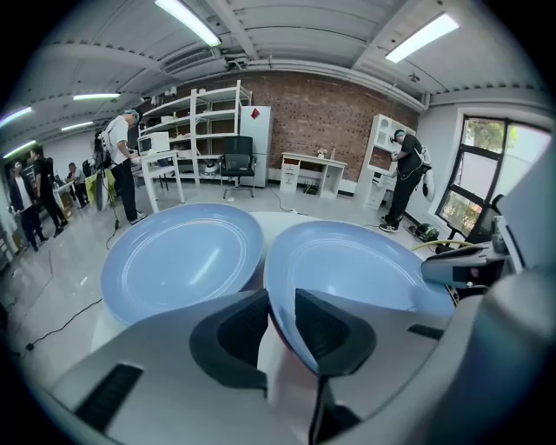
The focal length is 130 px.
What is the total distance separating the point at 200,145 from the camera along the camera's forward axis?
8.297 feet

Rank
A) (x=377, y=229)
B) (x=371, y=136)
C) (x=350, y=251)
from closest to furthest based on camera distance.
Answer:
(x=350, y=251)
(x=377, y=229)
(x=371, y=136)

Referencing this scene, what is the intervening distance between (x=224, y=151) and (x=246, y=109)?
82.0 cm

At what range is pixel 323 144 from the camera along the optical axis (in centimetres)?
239.6

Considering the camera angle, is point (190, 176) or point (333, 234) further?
point (190, 176)

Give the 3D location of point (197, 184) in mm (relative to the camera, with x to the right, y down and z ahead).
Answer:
(-1742, -852, 2453)

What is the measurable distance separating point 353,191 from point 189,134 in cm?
370.5

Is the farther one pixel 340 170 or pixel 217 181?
pixel 217 181

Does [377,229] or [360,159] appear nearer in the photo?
[377,229]

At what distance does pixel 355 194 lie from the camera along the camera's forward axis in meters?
2.679

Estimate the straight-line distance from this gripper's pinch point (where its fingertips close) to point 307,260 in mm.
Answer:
54

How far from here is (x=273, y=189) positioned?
2511 mm

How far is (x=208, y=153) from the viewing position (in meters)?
2.626

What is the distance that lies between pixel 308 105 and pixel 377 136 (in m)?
1.473

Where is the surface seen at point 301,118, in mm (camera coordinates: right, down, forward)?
(434, -2122, 2185)

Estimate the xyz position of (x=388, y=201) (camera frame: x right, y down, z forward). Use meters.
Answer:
(2.493, -0.545, 2.492)

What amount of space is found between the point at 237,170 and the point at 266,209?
2.352 feet

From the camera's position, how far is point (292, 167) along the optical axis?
217.4 centimetres

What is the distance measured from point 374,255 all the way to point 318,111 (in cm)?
304.0

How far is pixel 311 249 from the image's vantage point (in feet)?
0.533

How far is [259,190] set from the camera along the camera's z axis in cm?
237.3

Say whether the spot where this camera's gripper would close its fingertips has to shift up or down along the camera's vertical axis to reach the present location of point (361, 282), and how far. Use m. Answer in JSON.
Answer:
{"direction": "down", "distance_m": 0.024}

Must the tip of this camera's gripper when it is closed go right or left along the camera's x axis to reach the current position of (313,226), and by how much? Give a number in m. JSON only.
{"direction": "right", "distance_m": 0.035}

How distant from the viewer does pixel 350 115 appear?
1991mm

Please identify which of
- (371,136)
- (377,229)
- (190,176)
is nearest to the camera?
(377,229)

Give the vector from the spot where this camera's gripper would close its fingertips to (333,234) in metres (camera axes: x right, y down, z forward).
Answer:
(0.066, -0.040, 0.066)

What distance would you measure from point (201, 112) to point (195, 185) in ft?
5.644
